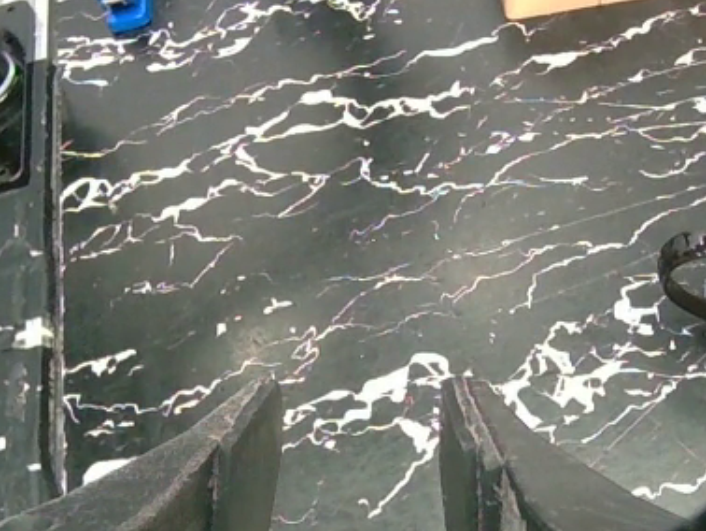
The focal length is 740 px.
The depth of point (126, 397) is forty-two centimetres.
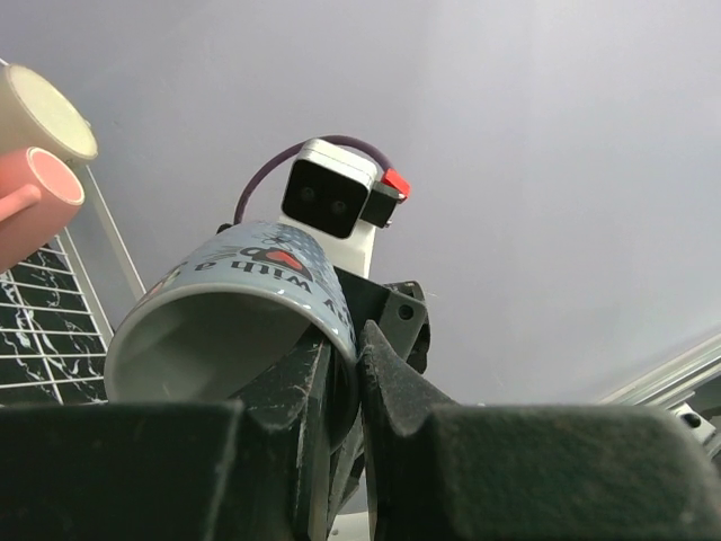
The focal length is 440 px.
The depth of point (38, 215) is thirty-six centimetres.
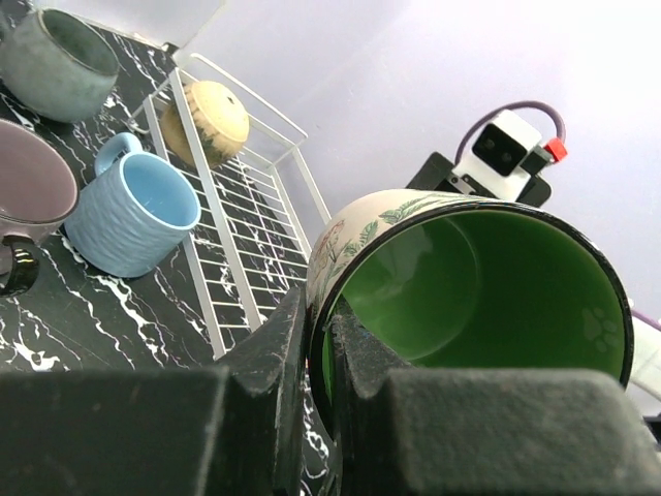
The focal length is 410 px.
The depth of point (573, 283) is fourteen centimetres.
